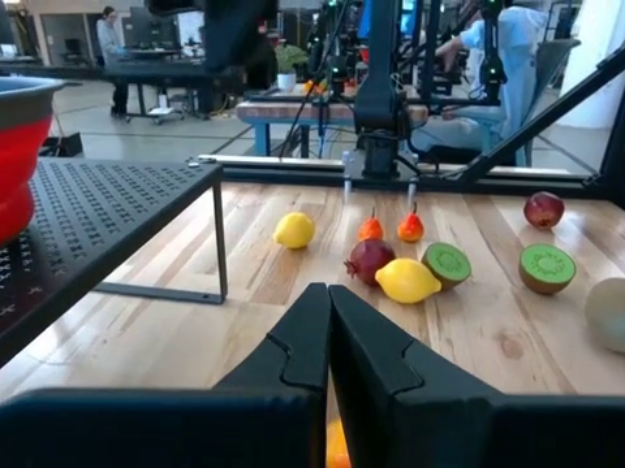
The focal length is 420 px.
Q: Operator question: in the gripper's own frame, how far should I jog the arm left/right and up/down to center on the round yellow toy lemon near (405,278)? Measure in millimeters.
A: It's 101 millimeters to the right and 118 millimeters down in the gripper's frame.
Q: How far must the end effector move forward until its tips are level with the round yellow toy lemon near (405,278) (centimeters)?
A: 26.8 centimeters ahead.
